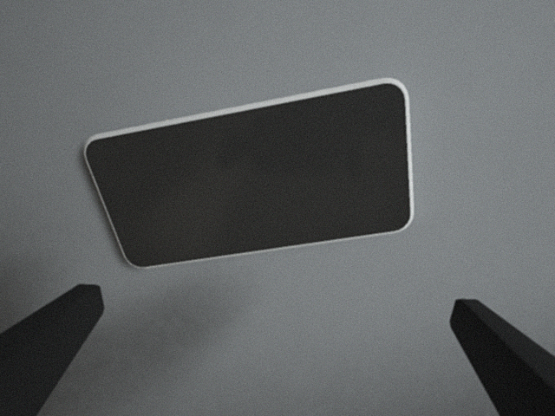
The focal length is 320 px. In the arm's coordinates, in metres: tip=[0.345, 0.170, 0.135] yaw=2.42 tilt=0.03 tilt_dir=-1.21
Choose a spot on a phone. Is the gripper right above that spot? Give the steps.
Phone: at (259, 176)
Spot straight below the gripper: (284, 204)
Gap right in the picture ≈ -0.013 m
Gap up in the picture ≈ 0.013 m
Picture right, in the arm's axes = (cos(yaw), sin(yaw)) = (cos(2.42), sin(2.42)) = (-0.751, 0.661)
Picture up, in the arm's axes = (-sin(yaw), cos(yaw)) = (-0.661, -0.751)
Move = gap right × picture right + gap up × picture up = -0.013 × (-0.751, 0.661) + 0.013 × (-0.661, -0.751) = (0.001, -0.018) m
Target = tip + move = (0.345, 0.170) + (0.001, -0.018) = (0.346, 0.152) m
Length of the move = √(0.001² + (-0.018)²) = 0.018 m
Lined up (within 0.02 m)? 0.018 < 0.02, so yes
